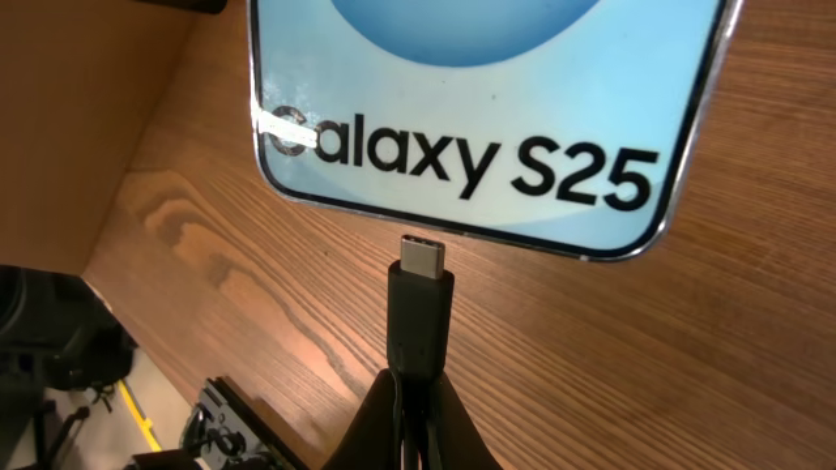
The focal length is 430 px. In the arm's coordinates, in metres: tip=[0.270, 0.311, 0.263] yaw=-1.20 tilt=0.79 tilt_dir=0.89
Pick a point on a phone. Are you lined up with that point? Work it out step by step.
Phone: pixel (477, 118)
Spot straight below the gripper: (572, 350)
Error right in the picture ≈ 0.027 m (measured parallel to the ground, though from here the point appears left of the landing spot)
Error up in the picture ≈ 0.046 m
Picture right, in the arm's axes = (cos(yaw), sin(yaw)) = (cos(-1.20), sin(-1.20)) = (0.362, -0.932)
Picture up, in the arm's axes = (-sin(yaw), cos(yaw)) = (0.932, 0.362)
Move = error right × picture right + error up × picture up = 0.027 × (0.362, -0.932) + 0.046 × (0.932, 0.362) = (0.053, -0.009) m
Target = tip + move = (0.270, 0.311) + (0.053, -0.009) = (0.323, 0.302) m
Distance to move = √(0.053² + (-0.009)²) = 0.054 m
Lined up (within 0.02 m)? 0.054 ≥ 0.02, so no
